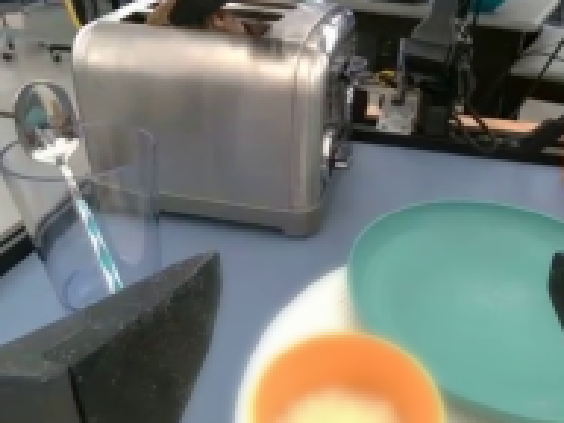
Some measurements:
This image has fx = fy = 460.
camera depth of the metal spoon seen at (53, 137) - 309 millimeters
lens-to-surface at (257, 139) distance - 429 millimeters
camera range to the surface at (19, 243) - 448 millimeters
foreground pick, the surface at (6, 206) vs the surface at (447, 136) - the surface at (447, 136)
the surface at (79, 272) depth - 313 millimeters
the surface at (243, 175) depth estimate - 451 millimeters
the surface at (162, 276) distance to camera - 93 millimeters
